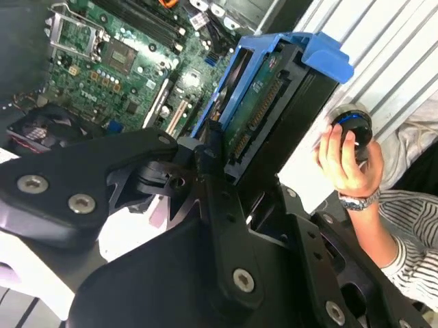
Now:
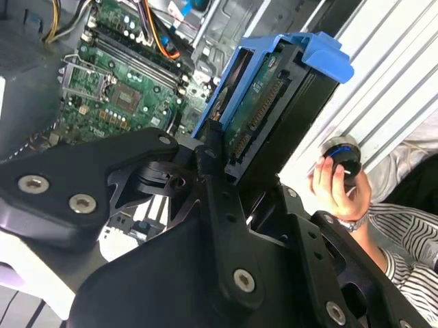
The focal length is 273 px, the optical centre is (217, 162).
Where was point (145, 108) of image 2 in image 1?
[140, 69]
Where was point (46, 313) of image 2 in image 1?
[39, 310]
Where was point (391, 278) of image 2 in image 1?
[401, 266]
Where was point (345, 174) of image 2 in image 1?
[355, 144]
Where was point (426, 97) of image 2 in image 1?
out of view
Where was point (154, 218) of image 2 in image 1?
hidden
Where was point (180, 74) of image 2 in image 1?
[177, 26]
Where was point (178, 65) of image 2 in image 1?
[176, 17]
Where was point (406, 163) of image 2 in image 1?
[417, 146]
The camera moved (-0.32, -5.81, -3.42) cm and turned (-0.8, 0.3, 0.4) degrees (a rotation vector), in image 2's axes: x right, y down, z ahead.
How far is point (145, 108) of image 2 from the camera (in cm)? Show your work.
Same point in image 1: (140, 69)
Lens distortion: small
Without the rotation = (140, 69) rotated by (0.8, -0.3, -0.4) degrees = (137, 65)
Disparity in y = 65 - 108 = -43 px
Pixels from centre = 65 - 162 = -97 px
Depth = (focal length * move down - pixels from centre * move ahead) / disparity = (273 * (-5.81) - (-97) * (-3.42)) / (-43) = (-1586.13 - 331.74) / (-43) = -1917.87 / (-43) = 44.6 cm
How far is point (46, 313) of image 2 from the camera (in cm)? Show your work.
Same point in image 1: (39, 310)
Lens distortion: small
Without the rotation = (39, 310) rotated by (0.8, -0.3, -0.4) degrees = (39, 307)
Disparity in x = 39 - 46 = -7 px, too small to triangulate
Depth ~ 123.0 cm
